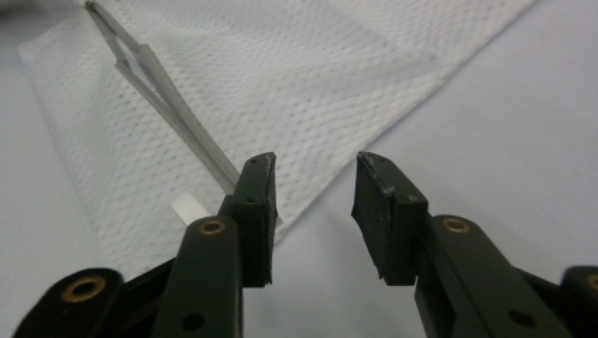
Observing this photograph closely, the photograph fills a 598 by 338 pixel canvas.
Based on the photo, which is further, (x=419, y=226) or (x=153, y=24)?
(x=153, y=24)

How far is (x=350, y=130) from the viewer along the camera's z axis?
6.57 inches

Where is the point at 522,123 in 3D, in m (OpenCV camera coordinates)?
(0.111, -0.023, 0.150)

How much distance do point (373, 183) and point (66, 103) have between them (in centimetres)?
24.3

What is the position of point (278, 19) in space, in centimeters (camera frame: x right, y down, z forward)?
(-1.4, -11.0, 22.1)

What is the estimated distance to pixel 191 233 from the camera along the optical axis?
0.071 m

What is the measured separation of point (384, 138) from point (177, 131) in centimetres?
12.0

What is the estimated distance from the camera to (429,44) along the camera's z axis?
0.182 metres

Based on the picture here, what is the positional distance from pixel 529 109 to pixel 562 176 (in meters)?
0.039

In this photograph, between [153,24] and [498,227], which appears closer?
[498,227]

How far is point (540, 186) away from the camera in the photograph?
0.134 meters

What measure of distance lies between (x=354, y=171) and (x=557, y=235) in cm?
8.7

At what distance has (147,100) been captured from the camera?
19.8 centimetres

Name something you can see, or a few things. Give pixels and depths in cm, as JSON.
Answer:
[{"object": "zip", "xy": [169, 99], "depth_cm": 20.2}]

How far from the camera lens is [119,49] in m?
0.243

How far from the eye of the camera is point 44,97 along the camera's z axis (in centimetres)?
23.8

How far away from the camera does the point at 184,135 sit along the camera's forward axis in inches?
7.13

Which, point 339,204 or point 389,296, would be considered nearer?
point 389,296
